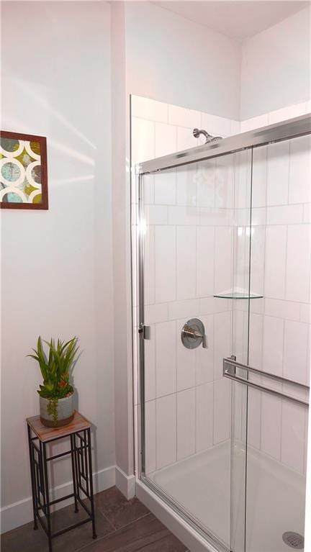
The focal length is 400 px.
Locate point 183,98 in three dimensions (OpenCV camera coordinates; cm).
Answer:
(15, -93, 211)

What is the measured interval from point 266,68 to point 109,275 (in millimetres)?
1423

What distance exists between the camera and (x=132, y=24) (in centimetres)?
188

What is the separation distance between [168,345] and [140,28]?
4.96ft

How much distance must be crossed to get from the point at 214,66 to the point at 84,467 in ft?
7.36

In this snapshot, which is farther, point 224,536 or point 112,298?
point 112,298

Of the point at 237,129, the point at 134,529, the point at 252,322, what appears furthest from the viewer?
the point at 237,129

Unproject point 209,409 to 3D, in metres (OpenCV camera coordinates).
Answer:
(0.24, 0.59, 1.78)

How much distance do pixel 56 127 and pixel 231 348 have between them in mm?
1257

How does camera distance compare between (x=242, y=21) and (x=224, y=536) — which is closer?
(x=224, y=536)

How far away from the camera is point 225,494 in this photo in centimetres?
170

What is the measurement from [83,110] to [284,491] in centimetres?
190

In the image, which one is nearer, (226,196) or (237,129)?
(226,196)

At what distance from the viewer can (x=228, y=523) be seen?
1.65m

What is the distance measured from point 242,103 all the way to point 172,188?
908 mm

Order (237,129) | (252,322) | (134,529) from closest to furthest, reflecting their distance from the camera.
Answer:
1. (252,322)
2. (134,529)
3. (237,129)

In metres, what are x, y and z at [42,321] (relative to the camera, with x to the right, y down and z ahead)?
(-0.53, 0.21, 1.88)

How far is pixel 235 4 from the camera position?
6.39ft

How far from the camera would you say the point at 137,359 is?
80.0 inches

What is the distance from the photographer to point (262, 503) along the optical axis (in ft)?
5.43

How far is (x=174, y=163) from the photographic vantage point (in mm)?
1791

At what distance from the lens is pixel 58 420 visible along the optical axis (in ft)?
5.75

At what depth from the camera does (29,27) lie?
173 cm
